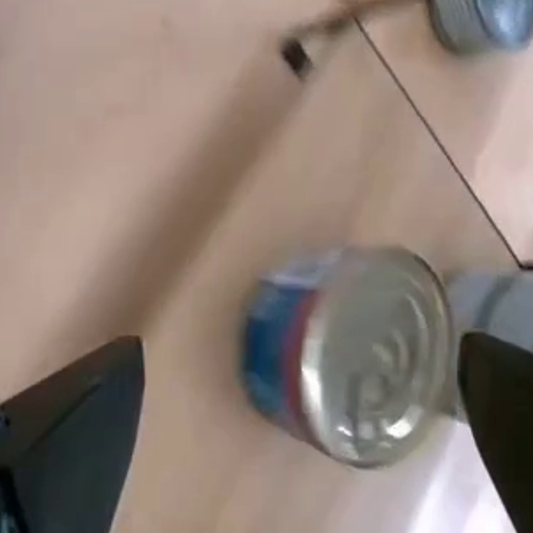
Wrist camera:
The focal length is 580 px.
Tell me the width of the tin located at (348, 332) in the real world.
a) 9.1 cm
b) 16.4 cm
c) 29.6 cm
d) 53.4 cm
a)
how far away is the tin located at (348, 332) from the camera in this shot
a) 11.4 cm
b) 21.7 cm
b)
